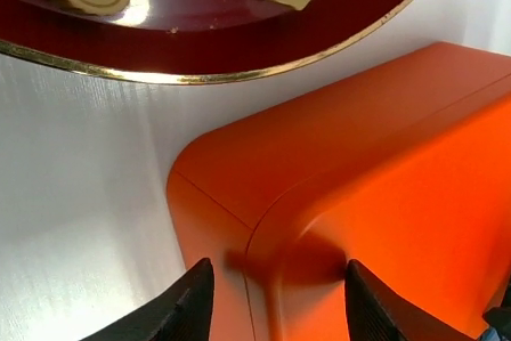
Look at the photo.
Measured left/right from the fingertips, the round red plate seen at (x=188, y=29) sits 3 cm left.
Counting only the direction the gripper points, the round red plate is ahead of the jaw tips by 6 cm.
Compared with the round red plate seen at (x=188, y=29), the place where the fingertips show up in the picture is lower.
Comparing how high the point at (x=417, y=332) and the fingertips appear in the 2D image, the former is lower.
